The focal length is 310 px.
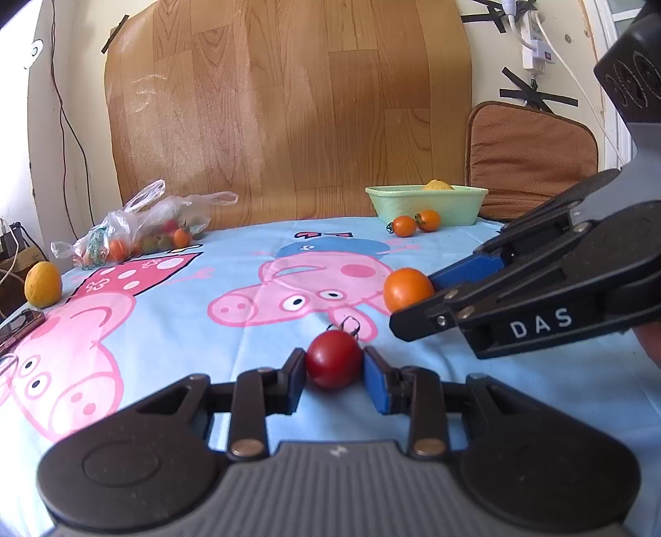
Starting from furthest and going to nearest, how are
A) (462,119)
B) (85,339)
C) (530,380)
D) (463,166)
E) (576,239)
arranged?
(463,166) > (462,119) > (85,339) > (530,380) > (576,239)

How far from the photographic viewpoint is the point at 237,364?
0.562 feet

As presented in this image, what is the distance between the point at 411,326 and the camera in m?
0.15

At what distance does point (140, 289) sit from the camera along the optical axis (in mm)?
287

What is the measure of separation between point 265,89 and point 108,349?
497 mm

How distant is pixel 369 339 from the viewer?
0.605ft

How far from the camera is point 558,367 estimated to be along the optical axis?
0.14m

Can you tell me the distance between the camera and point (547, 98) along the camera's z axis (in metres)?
0.46

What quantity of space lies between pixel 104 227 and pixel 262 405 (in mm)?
500

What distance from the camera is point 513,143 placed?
49.3 centimetres

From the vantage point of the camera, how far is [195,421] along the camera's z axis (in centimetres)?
6.9

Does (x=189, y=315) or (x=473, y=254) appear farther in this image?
(x=189, y=315)

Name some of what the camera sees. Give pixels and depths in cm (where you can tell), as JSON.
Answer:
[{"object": "yellow-orange fruit", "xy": [42, 284]}, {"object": "pale green basket", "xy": [426, 205], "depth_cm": 39.3}, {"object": "brown cushion", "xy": [533, 157], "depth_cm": 50.0}, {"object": "red cherry tomato", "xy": [334, 358], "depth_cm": 14.0}]

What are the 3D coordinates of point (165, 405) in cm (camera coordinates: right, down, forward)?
(-5.1, 3.6, 7.5)

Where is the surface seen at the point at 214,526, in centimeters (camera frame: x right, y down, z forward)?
(-2.0, 3.9, 3.5)

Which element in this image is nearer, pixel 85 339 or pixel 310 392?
pixel 310 392

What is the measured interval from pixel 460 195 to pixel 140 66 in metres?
0.67

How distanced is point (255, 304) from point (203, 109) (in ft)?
1.55
